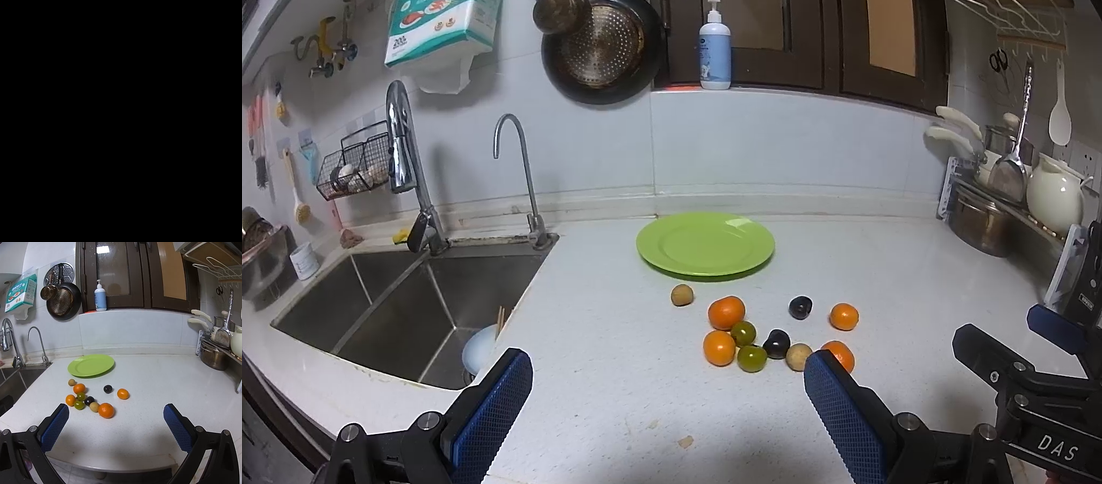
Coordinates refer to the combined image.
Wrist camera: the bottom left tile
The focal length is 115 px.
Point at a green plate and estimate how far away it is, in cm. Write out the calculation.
Position in the image: (91, 365)
Endpoints: (67, 370), (114, 360)
Size in the image = sqrt((114 - 67)^2 + (370 - 360)^2) = 48 px
Physical size ≈ 21.8 cm
Distance from the camera = focal length * physical size / size in the image = 115 * 21.8 / 48 = 52.2 cm
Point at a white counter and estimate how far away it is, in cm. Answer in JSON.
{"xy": [148, 391], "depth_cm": 36.4}
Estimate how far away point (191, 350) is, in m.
0.600
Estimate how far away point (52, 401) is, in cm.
33.5
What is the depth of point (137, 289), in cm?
52.6
